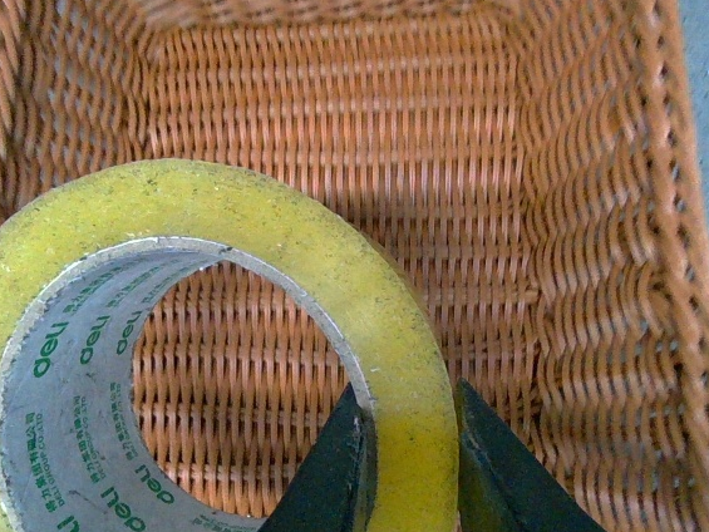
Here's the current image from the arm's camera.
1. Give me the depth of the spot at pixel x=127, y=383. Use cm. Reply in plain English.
The depth is 14.4 cm.
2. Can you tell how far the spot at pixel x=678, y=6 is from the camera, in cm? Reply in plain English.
Close to 16.6 cm.
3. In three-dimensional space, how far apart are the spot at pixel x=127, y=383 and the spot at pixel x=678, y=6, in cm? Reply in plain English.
Estimated: 21.1 cm.
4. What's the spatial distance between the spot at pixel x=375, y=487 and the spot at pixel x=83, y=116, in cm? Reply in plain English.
That's roughly 19.1 cm.
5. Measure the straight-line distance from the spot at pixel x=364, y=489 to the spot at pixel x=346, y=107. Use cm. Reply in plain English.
About 17.8 cm.
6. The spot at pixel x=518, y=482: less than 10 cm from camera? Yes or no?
yes
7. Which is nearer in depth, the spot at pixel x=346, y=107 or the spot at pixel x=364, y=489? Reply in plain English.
Should be the spot at pixel x=364, y=489.
